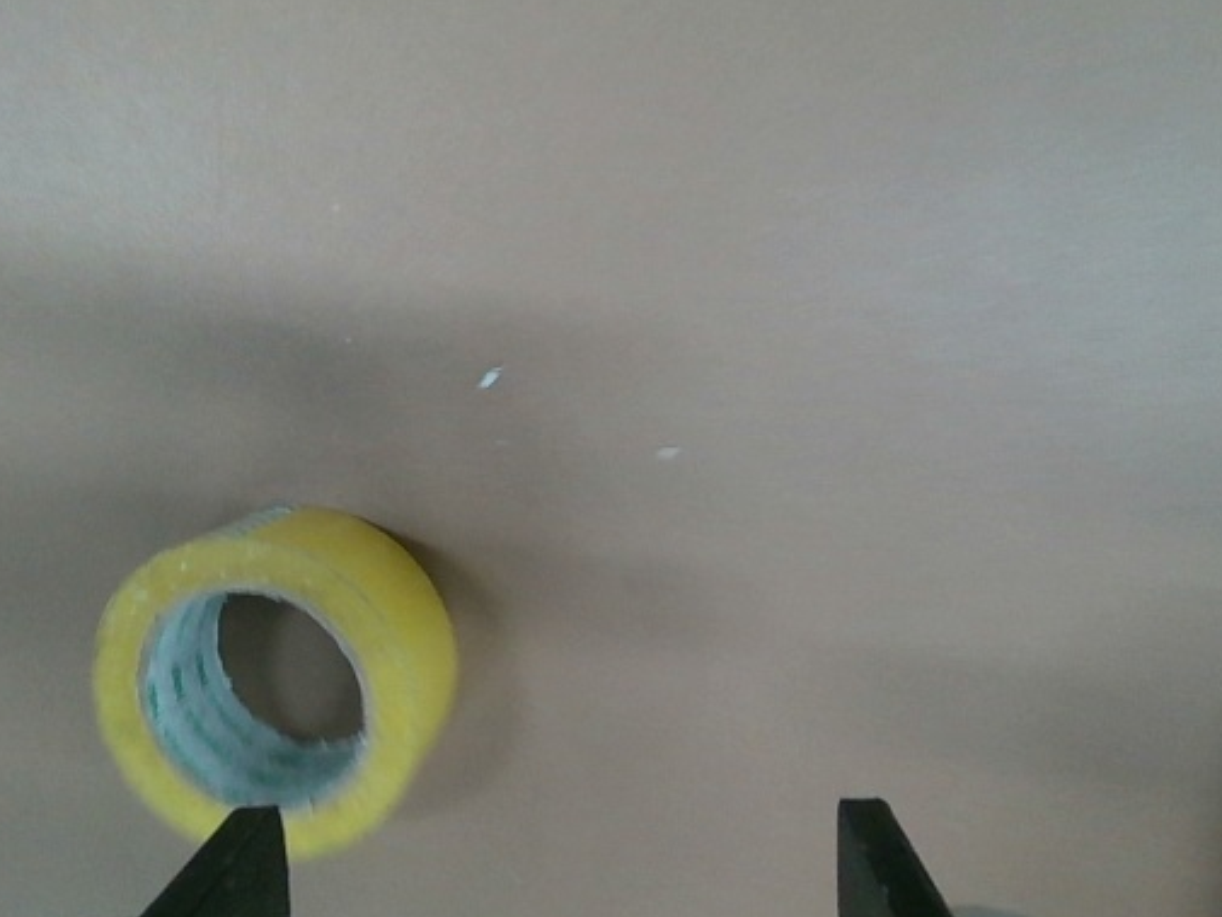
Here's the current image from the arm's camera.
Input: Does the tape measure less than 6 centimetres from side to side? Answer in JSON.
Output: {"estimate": false}
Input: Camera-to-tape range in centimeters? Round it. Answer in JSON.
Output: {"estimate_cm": 32}
